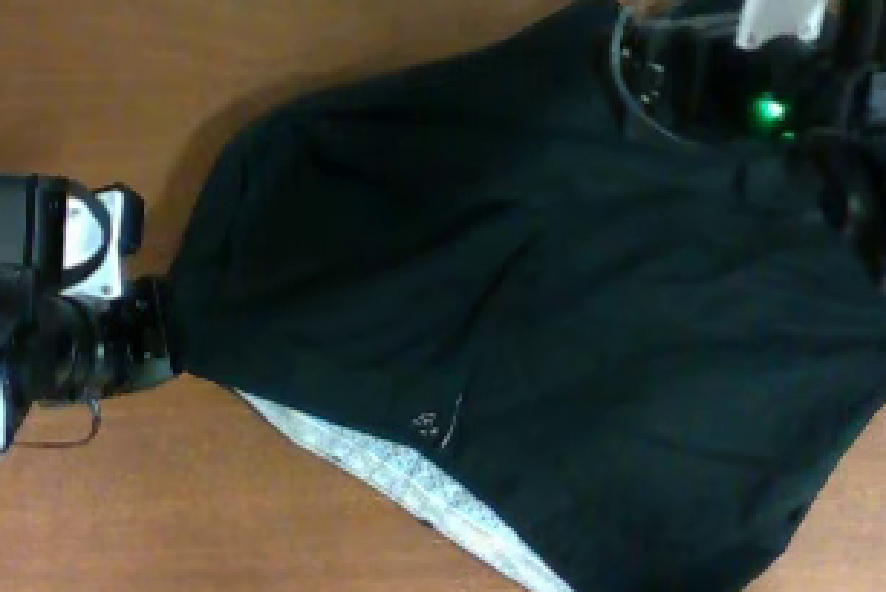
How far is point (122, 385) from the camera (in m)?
0.792
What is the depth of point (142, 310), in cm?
78.9
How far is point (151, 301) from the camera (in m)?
0.787
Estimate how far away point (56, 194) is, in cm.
72.0
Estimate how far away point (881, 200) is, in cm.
60.4
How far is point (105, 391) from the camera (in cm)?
79.7
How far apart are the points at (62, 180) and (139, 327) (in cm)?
11.3
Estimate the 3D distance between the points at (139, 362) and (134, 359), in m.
0.004
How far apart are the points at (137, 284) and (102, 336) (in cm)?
4.2
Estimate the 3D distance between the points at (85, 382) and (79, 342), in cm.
3.0
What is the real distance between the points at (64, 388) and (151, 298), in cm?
7.6
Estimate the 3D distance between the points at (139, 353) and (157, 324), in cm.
2.1
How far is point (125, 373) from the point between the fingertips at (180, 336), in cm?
10.3
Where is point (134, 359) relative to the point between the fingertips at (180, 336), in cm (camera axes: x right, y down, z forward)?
-1.3, 0.3, -10.2
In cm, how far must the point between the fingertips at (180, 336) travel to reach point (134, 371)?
10.4
